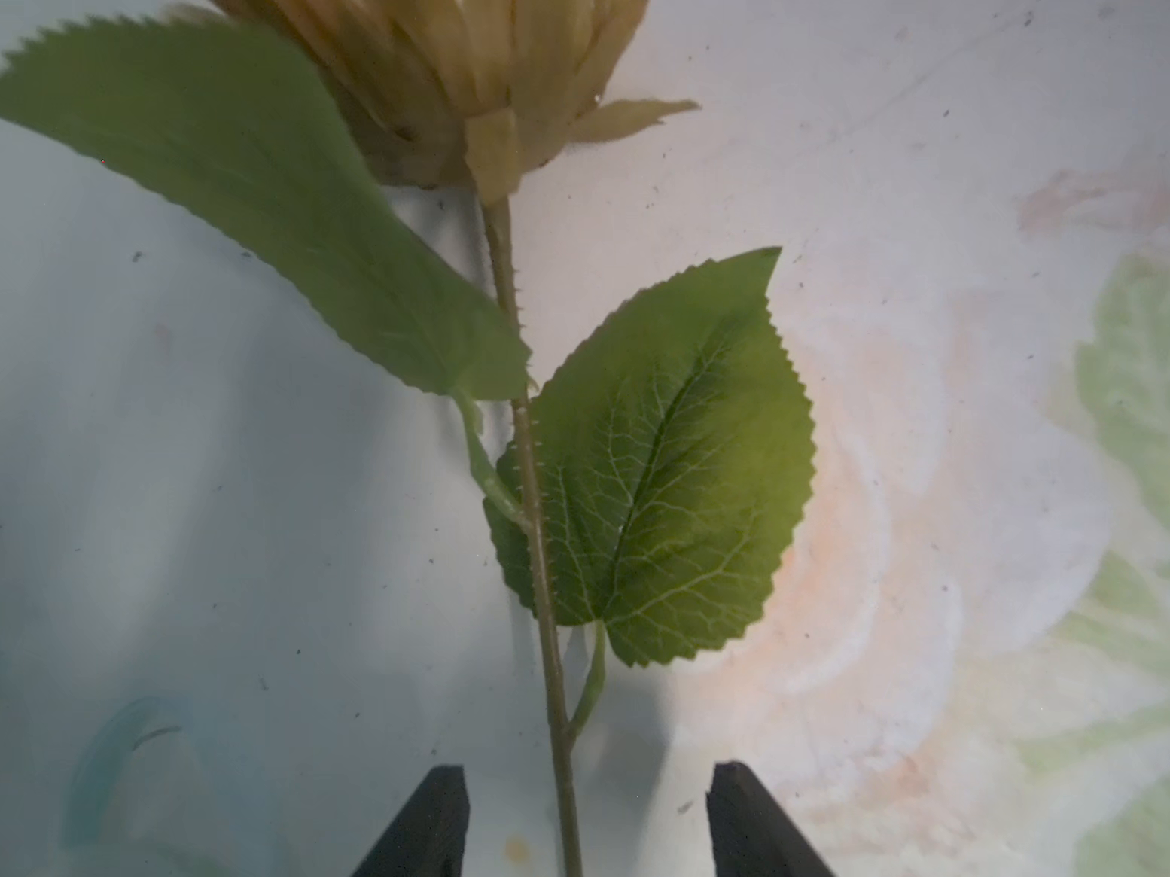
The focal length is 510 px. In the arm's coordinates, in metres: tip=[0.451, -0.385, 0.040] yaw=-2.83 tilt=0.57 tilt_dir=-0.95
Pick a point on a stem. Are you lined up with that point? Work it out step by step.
Stem: pixel (599, 644)
Where the gripper would land: (606, 722)
Error right in the picture ~ -0.002 m
Error up in the picture ~ 0.016 m
Picture right, in the arm's axes = (cos(yaw), sin(yaw)) = (cos(-2.83), sin(-2.83)) = (-0.952, -0.307)
Picture up, in the arm's axes = (-sin(yaw), cos(yaw)) = (0.307, -0.952)
Move = error right * picture right + error up * picture up = -0.002 * (-0.952, -0.307) + 0.016 * (0.307, -0.952) = (0.007, -0.015) m
New position = tip + move = (0.451, -0.385) + (0.007, -0.015) = (0.458, -0.400) m
Length of the move = sqrt(0.007**2 + (-0.015)**2) = 0.017 m
Lined up (within 0.02 m)? 0.017 < 0.02, so yes
